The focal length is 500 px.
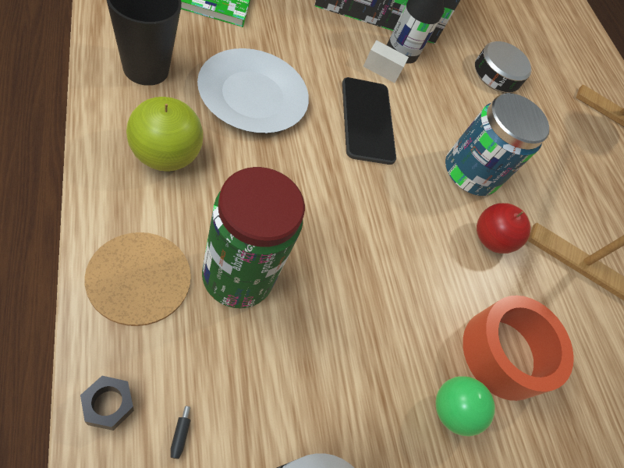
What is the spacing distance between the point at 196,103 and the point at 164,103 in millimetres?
109

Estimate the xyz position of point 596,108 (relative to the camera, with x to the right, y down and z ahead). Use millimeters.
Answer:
(481, -213, 846)

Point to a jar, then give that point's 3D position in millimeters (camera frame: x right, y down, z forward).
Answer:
(251, 235), at (-47, 2, 389)

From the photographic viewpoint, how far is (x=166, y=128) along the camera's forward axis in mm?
514

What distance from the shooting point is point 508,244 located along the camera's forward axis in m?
0.60

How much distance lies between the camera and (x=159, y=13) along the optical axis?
599 mm

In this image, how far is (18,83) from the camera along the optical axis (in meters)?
1.43

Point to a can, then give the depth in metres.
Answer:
(502, 66), 0.780 metres

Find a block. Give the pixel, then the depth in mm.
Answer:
(385, 61), 726 mm

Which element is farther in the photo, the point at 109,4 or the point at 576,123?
the point at 576,123

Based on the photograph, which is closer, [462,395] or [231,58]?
[462,395]

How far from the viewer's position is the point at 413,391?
52.3 cm

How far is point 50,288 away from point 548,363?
108.2 centimetres

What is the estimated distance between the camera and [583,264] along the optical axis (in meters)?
0.66

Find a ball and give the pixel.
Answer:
(465, 405)

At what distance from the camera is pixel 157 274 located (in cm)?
50.7

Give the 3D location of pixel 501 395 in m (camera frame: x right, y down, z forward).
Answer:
(0.204, 0.173, 0.539)

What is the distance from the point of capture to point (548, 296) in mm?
631

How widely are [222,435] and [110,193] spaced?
27.8cm

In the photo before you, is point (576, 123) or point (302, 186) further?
point (576, 123)

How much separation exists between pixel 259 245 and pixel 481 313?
29.5 cm
